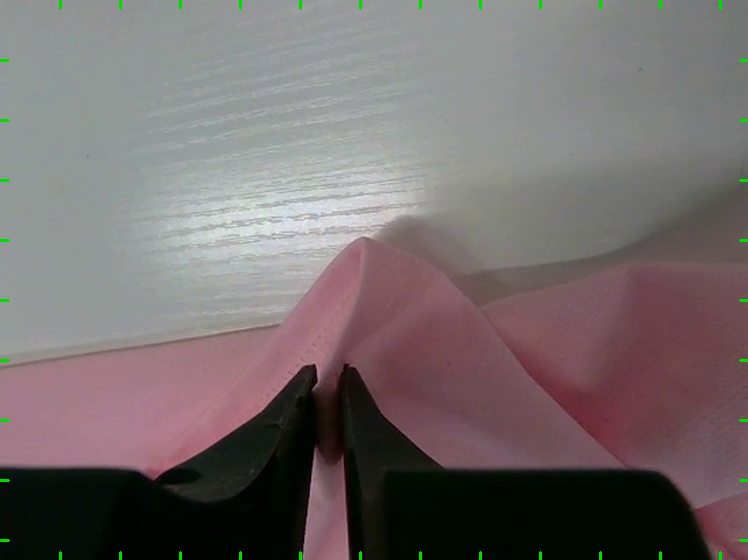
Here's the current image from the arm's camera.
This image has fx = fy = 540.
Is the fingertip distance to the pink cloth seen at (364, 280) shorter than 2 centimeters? nope
